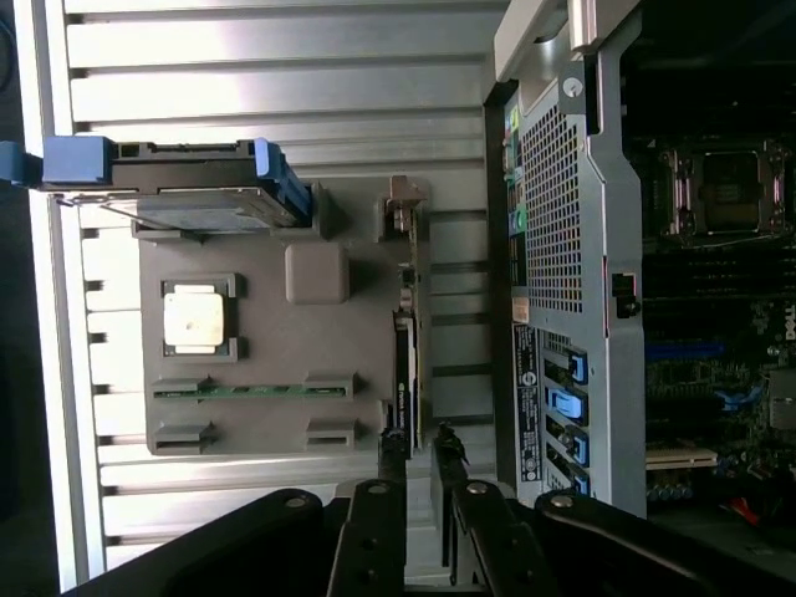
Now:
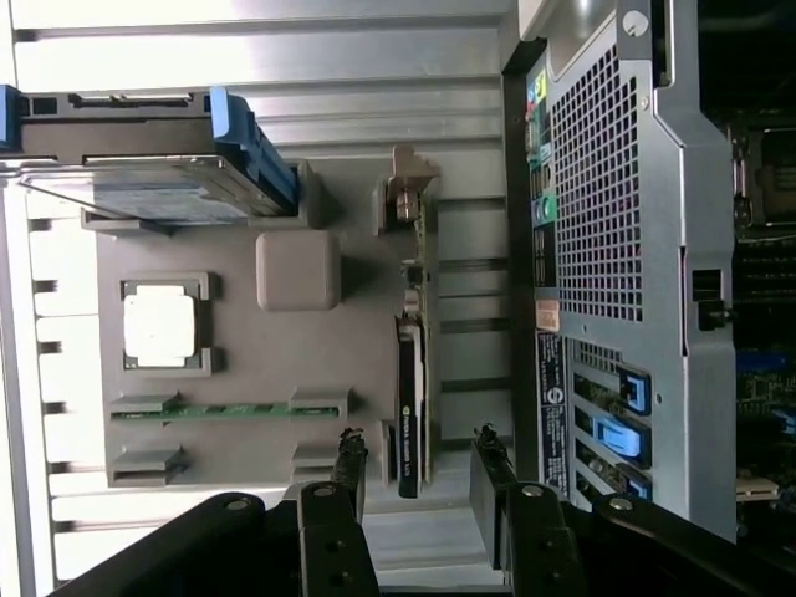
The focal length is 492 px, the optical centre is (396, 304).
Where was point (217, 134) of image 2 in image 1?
[259, 174]
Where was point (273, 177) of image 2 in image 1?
[294, 197]
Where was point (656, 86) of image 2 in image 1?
[589, 134]
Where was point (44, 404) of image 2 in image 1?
[93, 386]
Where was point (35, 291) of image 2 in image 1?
[86, 290]
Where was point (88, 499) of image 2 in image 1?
[132, 466]
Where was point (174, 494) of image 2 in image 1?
[207, 462]
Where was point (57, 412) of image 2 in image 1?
[105, 393]
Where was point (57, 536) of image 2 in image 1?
[105, 499]
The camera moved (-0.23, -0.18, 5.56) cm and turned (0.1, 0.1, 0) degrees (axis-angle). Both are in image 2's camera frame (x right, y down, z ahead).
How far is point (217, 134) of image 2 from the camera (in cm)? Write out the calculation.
In image 1: (259, 174)
Lens distortion: small
Corrected for the turn = (259, 174) rotated by (-0.1, -0.1, 0) degrees = (258, 175)
Disparity in x = 258 − 217 = 41 px
Pixels from centre = 258 − 396 = -138 px
Depth = (focal length × move right − pixels from centre × move ahead) ÷ disparity = (492 × (-0.23) − (-138) × 5.56) ÷ 41 = (-113.16 − (-767.28)) ÷ 41 = 654.12 ÷ 41 = 16.0 cm
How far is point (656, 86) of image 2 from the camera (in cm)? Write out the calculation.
In image 1: (589, 134)
Lens distortion: small
Corrected for the turn = (589, 134) rotated by (-0.1, -0.1, 0) degrees = (588, 135)
Disparity in x = 588 − 656 = -68 px
Pixels from centre = 588 − 396 = 192 px
Depth = (focal length × move right − pixels from centre × move ahead) ÷ disparity = (492 × (-0.23) − 192 × 5.56) ÷ (-68) = (-113.16 − 1067.52) ÷ (-68) = -1180.68 ÷ (-68) = 17.4 cm
